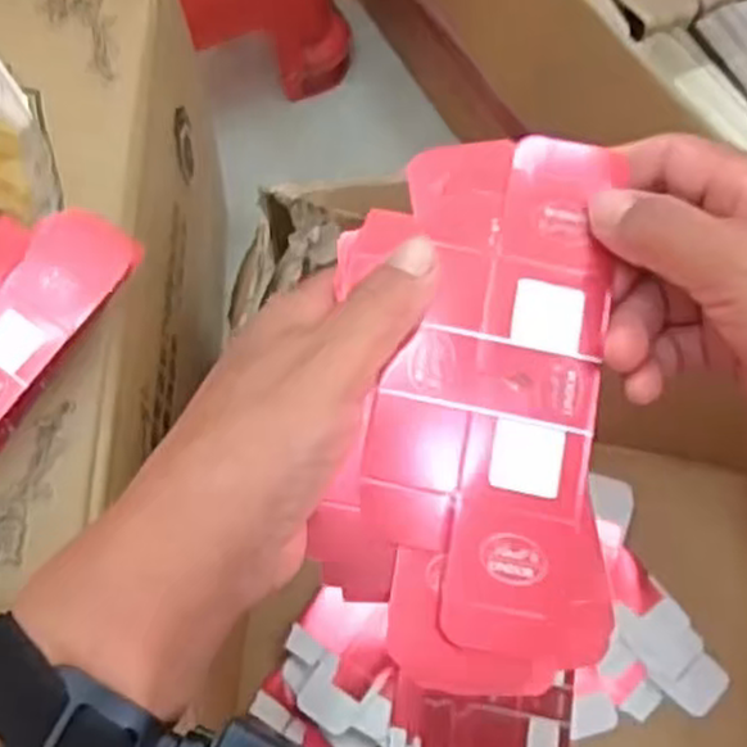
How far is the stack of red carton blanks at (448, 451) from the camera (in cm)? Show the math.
Opposite edges: (472, 143), (455, 693)
Real span ≈ 19.4 cm
Apparent span = √((472 - 455)² + (693 - 143)²) = 550 px
Focal length ≈ 940 px
Depth = focal length · real span / apparent span = 940 · 19.4 / 550 = 33.2 cm
